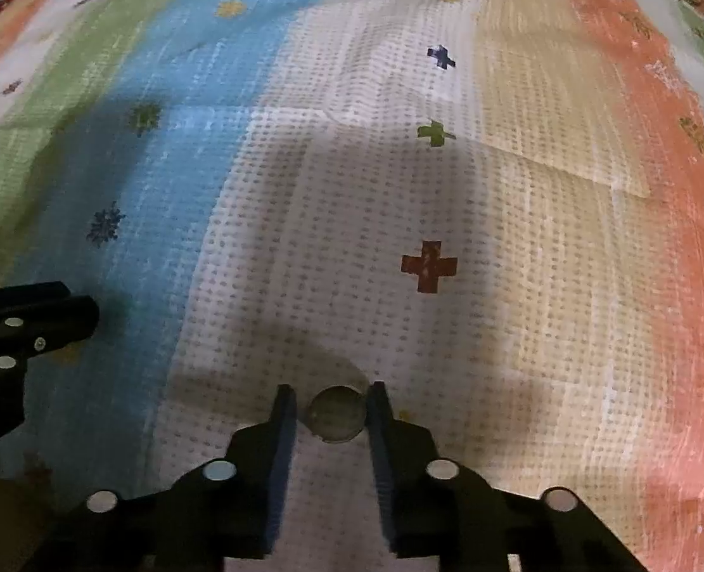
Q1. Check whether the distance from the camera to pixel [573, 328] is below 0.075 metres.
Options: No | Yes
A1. No

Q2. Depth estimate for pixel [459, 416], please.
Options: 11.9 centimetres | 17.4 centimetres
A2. 11.9 centimetres

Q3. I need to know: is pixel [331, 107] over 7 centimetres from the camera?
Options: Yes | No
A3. Yes

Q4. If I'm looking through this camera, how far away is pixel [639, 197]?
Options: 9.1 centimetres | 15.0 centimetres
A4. 15.0 centimetres

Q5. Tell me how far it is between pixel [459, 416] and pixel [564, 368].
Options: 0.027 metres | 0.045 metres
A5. 0.045 metres

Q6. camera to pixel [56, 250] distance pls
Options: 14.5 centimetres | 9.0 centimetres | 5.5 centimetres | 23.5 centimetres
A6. 14.5 centimetres

